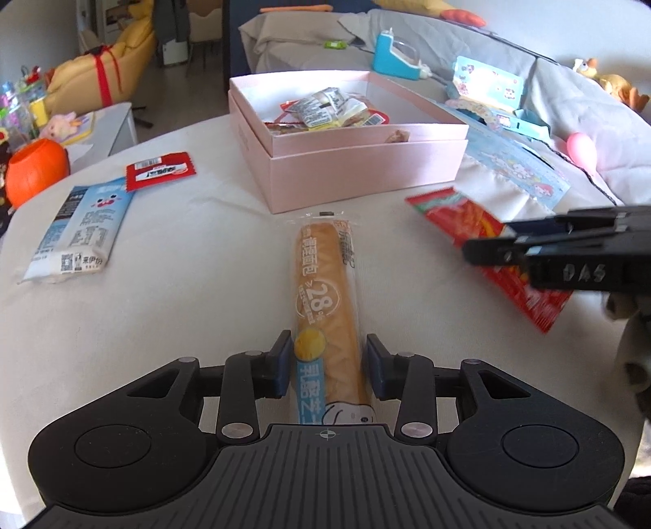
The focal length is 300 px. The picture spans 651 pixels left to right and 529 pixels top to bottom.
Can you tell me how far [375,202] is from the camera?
0.259 m

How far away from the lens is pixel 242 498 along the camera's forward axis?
4.0 centimetres

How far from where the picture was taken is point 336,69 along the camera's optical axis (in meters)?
0.933

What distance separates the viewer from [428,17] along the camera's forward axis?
1.012 meters

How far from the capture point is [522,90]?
0.786 m

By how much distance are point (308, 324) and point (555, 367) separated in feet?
0.586

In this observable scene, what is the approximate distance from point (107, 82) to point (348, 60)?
126.5 centimetres

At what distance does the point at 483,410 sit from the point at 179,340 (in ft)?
0.526

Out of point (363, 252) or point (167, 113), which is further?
point (167, 113)

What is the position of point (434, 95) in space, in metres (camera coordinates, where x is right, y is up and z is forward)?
(0.339, 0.542, 0.804)

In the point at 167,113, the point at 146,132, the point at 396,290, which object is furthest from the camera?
the point at 167,113

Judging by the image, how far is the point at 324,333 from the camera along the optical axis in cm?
13.6

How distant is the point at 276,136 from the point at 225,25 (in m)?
2.018

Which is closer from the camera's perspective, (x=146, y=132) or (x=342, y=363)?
(x=342, y=363)

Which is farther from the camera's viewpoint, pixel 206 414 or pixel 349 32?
pixel 349 32

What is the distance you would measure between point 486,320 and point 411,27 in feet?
5.085

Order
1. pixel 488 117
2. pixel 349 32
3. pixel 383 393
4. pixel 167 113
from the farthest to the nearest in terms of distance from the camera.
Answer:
pixel 167 113 → pixel 349 32 → pixel 488 117 → pixel 383 393

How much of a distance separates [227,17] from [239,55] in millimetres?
294

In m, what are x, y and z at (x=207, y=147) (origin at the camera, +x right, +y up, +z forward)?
(-0.136, 0.138, 0.310)

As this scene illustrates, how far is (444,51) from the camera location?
100.6cm

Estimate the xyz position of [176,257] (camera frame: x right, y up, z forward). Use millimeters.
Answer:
(-109, 8, 202)

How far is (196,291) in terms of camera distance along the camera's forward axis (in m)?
0.185

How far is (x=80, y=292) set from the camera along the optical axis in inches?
6.77
